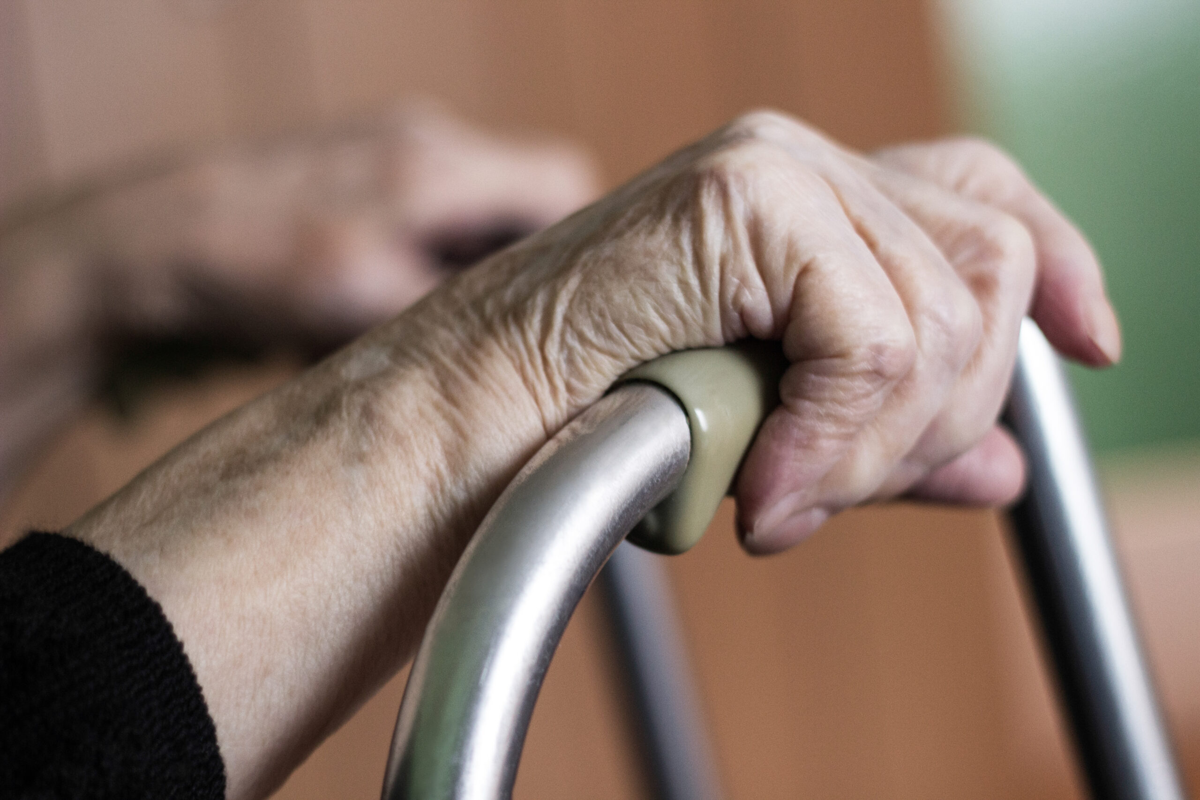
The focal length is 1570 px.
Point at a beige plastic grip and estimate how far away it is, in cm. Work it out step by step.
Pixel: (714, 431)
Endpoints: (666, 553), (740, 342)
Size in pixels = sqrt((740 - 666)^2 + (553 - 342)^2) = 224 px
Actual size ≈ 4.3 cm
Depth = focal length * actual size / size in pixels = 1570 * 4.3 / 224 = 30.1 cm
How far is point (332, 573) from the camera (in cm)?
31.3
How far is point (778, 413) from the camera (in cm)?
31.0
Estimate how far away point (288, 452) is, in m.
0.32
